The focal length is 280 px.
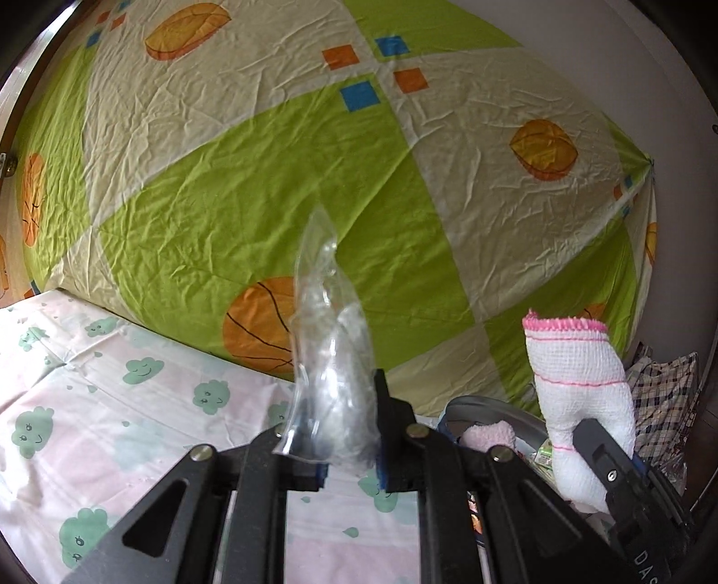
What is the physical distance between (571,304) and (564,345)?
16.43 inches

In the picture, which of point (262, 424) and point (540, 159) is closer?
point (262, 424)

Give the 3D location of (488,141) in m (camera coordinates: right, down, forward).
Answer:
(0.169, -0.197, 0.294)

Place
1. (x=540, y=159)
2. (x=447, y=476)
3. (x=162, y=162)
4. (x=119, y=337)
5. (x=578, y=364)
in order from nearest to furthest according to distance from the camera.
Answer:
(x=447, y=476)
(x=578, y=364)
(x=162, y=162)
(x=119, y=337)
(x=540, y=159)

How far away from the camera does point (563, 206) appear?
0.333 m

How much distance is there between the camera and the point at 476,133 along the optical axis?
0.951 ft

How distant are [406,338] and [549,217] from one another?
0.284 meters

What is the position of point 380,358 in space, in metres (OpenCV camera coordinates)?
(0.029, 0.089, 0.361)

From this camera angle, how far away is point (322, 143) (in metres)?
0.271

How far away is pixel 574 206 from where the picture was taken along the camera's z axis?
337 mm

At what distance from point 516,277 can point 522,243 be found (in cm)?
4.8

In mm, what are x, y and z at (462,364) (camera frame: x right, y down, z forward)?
(160, 110, 395)

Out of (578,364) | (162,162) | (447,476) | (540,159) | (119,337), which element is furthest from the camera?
(540,159)

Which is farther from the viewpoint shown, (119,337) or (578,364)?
(119,337)

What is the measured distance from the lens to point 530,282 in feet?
1.139

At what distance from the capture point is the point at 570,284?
1.270 ft

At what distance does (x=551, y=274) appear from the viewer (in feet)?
1.136

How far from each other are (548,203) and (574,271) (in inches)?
5.47

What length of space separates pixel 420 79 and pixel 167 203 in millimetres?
342

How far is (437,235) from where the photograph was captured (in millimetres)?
312

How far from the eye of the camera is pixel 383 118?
272 mm

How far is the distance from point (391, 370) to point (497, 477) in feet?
1.083

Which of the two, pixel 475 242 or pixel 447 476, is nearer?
pixel 447 476
